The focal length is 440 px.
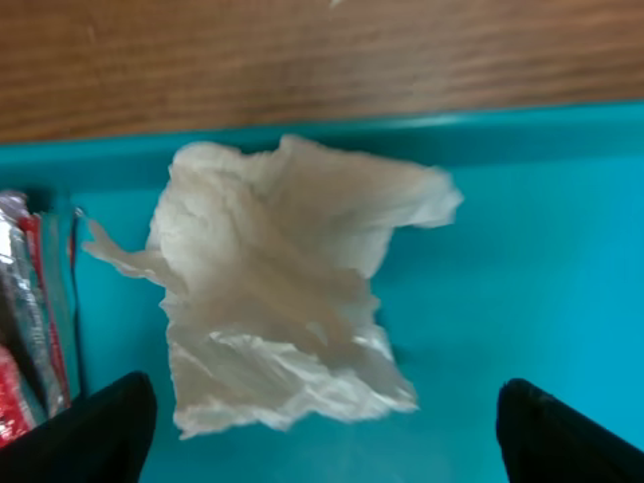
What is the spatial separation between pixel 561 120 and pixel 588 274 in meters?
0.048

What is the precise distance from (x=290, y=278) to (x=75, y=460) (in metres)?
0.051

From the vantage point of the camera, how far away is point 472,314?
0.130 meters

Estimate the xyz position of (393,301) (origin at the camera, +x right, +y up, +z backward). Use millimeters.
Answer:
(22, -18, -130)

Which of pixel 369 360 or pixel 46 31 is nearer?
pixel 369 360

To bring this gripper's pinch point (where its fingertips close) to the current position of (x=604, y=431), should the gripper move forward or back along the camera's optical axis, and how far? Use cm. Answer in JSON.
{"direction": "back", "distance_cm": 2.7}

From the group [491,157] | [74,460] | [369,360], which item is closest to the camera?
[74,460]

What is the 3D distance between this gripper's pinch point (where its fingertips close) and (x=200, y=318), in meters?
0.032

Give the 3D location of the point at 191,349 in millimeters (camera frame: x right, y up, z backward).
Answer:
(-29, -24, -97)

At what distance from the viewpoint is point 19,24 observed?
0.126 meters

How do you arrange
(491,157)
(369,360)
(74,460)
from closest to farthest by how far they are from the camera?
(74,460), (369,360), (491,157)

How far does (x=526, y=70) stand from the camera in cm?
12.3

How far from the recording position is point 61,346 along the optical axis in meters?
0.120

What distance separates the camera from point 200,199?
0.098m

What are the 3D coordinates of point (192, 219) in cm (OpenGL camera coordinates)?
(-2.9, 0.5, -9.7)

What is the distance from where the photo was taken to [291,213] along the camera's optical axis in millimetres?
99

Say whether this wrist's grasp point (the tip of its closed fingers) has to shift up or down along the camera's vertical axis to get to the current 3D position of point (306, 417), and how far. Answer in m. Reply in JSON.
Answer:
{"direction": "down", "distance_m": 0.022}

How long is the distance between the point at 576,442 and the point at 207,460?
11.4 cm

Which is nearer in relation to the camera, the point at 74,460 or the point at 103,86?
the point at 74,460

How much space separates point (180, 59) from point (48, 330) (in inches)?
3.26

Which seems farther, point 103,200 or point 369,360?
point 103,200

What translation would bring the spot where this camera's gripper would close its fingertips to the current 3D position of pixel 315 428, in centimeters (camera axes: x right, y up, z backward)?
(-0.2, -2.5, -4.3)

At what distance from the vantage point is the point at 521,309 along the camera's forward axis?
130 millimetres

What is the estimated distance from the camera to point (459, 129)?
11.0 cm

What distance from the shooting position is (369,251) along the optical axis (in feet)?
0.335

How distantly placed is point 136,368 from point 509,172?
0.126 metres
